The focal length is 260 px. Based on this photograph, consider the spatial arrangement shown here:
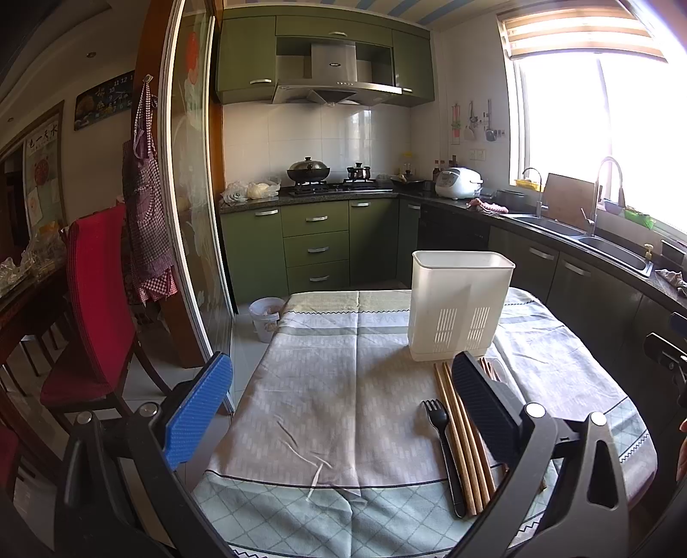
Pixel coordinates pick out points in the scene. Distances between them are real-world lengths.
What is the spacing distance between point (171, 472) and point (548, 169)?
1970 mm

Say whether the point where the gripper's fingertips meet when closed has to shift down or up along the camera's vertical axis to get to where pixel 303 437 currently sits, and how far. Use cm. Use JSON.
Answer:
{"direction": "down", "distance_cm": 14.7}

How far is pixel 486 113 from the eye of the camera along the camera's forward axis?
143.5 centimetres

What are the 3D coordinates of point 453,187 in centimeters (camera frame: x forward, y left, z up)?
(150.1, -71.0, 59.7)

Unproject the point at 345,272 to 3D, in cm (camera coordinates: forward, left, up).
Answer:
(200.4, -2.7, 6.8)

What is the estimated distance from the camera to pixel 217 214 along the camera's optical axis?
162.6 cm

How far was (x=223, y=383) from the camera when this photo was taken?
0.100 m

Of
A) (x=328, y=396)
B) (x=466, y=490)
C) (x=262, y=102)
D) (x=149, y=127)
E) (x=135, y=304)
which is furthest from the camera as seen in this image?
(x=262, y=102)

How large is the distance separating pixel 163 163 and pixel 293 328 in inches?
25.14

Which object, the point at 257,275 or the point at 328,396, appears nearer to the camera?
the point at 328,396

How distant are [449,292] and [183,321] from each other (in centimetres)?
131.3

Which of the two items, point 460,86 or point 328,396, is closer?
point 328,396

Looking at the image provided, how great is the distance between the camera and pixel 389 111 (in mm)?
2110

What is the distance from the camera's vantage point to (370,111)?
2.065 metres

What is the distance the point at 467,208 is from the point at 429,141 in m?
1.216

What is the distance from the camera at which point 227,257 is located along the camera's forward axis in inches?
65.70

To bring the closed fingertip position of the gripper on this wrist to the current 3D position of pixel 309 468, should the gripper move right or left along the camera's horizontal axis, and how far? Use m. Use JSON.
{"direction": "left", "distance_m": 0.033}

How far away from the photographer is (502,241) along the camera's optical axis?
1.056 meters

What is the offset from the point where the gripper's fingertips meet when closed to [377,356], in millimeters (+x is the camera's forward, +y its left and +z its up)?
(268, -56, -82)

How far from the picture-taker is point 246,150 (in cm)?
188.7

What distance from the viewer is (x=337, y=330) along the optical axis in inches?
18.39

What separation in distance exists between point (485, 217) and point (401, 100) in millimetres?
1533

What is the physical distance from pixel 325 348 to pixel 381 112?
2411mm

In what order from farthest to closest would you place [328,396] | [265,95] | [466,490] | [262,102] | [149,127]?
[262,102] → [265,95] → [149,127] → [328,396] → [466,490]

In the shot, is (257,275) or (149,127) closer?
(149,127)

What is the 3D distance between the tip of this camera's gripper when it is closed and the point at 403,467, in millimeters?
200

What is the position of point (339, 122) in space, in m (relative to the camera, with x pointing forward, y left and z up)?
(2.030, 0.014, 1.397)
